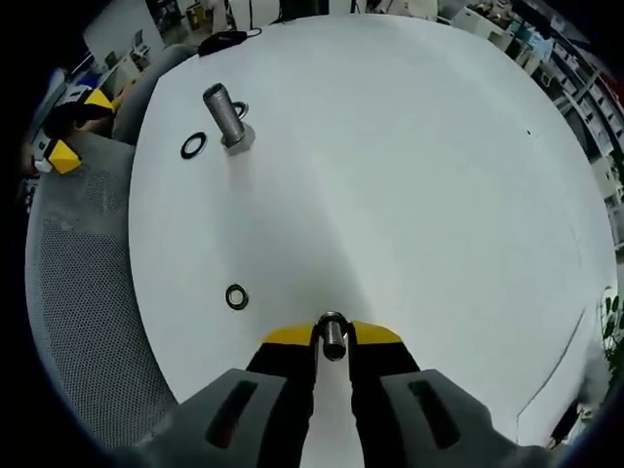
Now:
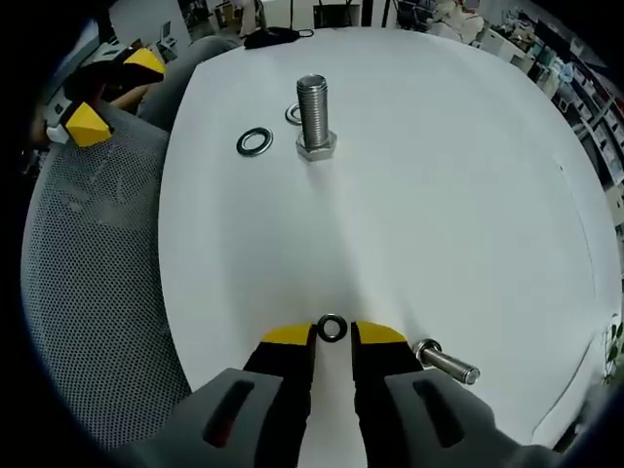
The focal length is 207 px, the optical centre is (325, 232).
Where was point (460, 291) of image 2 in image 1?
[380, 263]
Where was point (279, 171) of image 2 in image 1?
[210, 167]
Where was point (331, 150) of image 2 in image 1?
[246, 143]
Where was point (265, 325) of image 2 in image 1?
[199, 298]
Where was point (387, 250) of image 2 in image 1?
[294, 225]
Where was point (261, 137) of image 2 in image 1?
[199, 141]
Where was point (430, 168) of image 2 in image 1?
[348, 142]
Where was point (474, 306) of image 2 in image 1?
[400, 280]
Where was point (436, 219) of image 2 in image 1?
[349, 192]
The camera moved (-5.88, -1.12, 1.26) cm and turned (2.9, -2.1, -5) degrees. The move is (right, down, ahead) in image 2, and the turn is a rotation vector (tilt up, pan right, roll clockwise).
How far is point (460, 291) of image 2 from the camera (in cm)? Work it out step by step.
Match in image 1: (380, 263)
Lens distortion: too large to triangulate
Depth by eye ≈ 12.4 cm
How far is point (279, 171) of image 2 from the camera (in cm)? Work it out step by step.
Match in image 1: (210, 167)
Lens distortion: too large to triangulate
Depth by eye ≈ 15.9 cm
